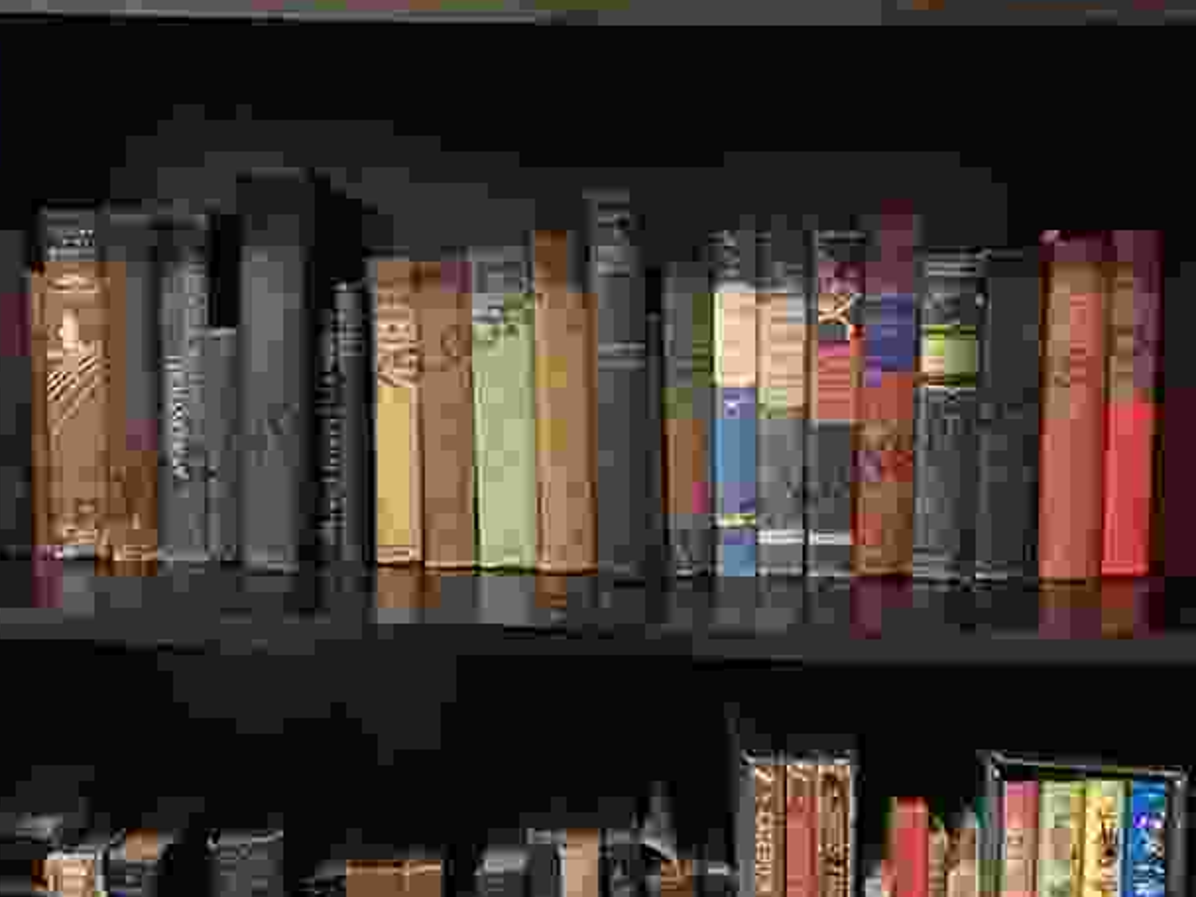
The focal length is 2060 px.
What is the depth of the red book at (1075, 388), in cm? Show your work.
Edge pixels: (1077, 237), (1069, 582)
True size ~ 23.0 cm
Size in the image = sqrt((1077 - 1069)**2 + (582 - 237)**2) = 345 px
Depth = focal length * true size / size in the image = 2060 * 23.0 / 345 = 137.3 cm
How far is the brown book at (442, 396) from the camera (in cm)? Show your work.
Edge pixels: (442, 261), (450, 572)
True size ~ 21.5 cm
Size in the image = sqrt((450 - 442)**2 + (572 - 261)**2) = 311 px
Depth = focal length * true size / size in the image = 2060 * 21.5 / 311 = 142.4 cm
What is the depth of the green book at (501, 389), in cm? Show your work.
Edge pixels: (501, 249), (507, 570)
True size ~ 22.0 cm
Size in the image = sqrt((507 - 501)**2 + (570 - 249)**2) = 321 px
Depth = focal length * true size / size in the image = 2060 * 22.0 / 321 = 141.2 cm
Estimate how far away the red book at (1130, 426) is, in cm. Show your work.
Edge pixels: (1136, 231), (1126, 580)
True size ~ 23.3 cm
Size in the image = sqrt((1136 - 1126)**2 + (580 - 231)**2) = 349 px
Depth = focal length * true size / size in the image = 2060 * 23.3 / 349 = 137.5 cm
